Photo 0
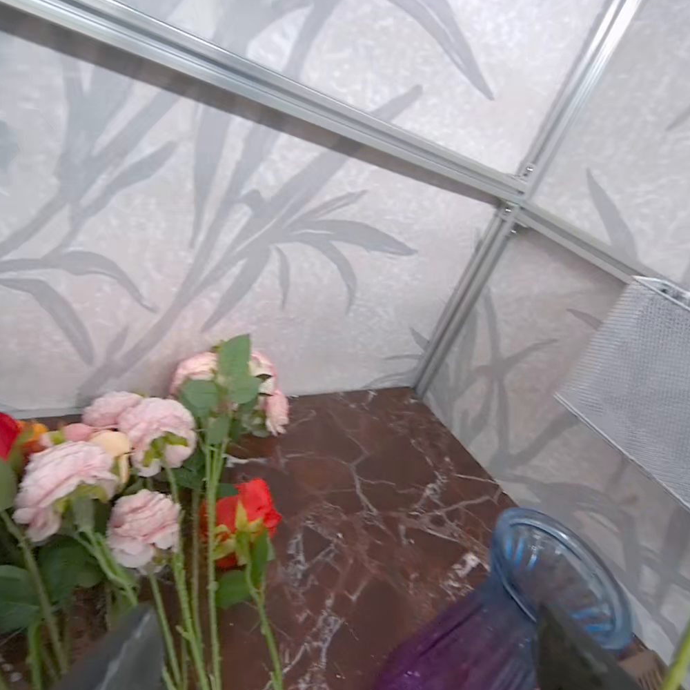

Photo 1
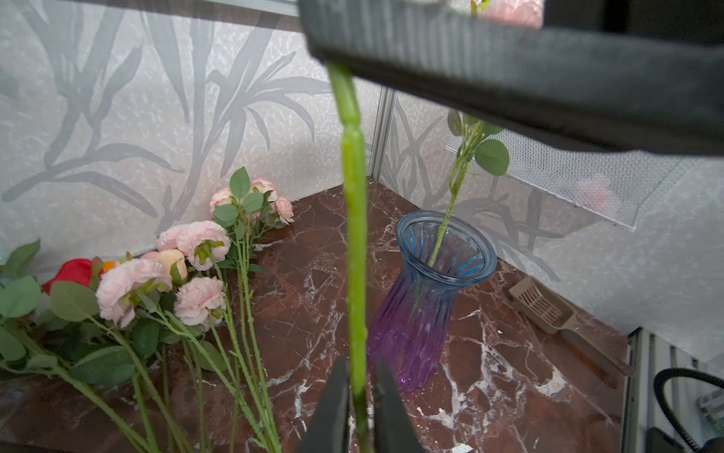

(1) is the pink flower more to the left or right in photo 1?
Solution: Left.
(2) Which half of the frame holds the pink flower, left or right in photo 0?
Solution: Left.
